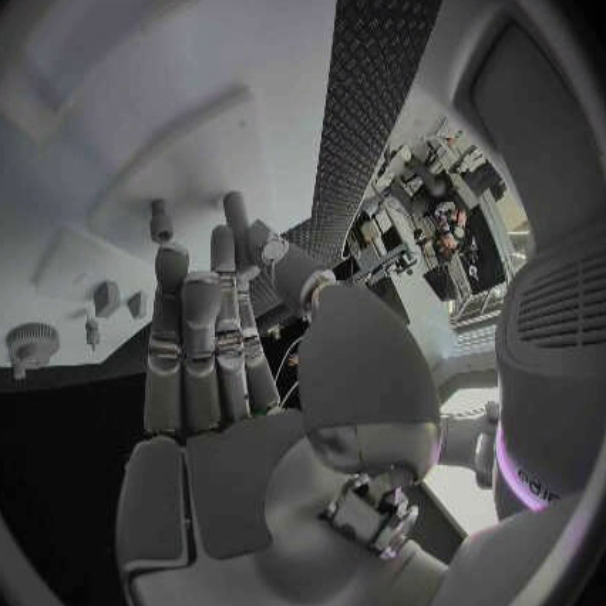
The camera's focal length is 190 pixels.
Input: The spot at pixel [393, 191] — depth?
Output: 85.9 inches
Input: how far away is the spot at pixel [379, 127] from the camera in this shot
Output: 6.0 inches
Input: How far do you reckon the spot at pixel [379, 127] is from the spot at pixel [135, 352]?
Output: 18.5 inches
Input: How much farther away does the spot at pixel [296, 225] sit than the spot at pixel [258, 211]?
Output: 3.1 inches
Input: Does the camera see the spot at pixel [172, 162] at a greater distance than the spot at pixel [265, 191]? Yes or no?
Output: no
Input: Compute the depth of the spot at pixel [135, 352] in camera coordinates.
Output: 10.8 inches
